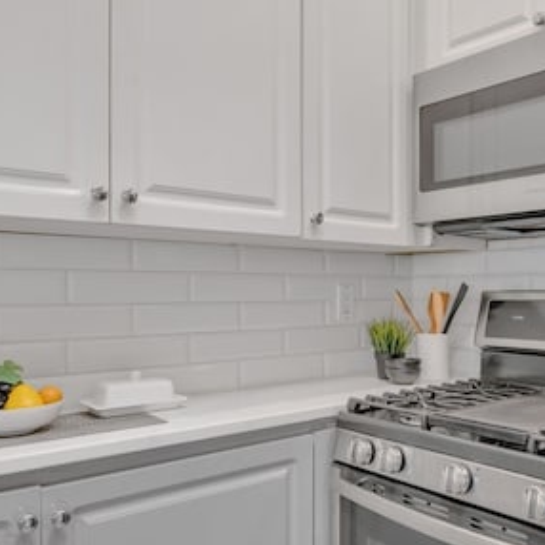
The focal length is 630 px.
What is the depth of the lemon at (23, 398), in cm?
132.0
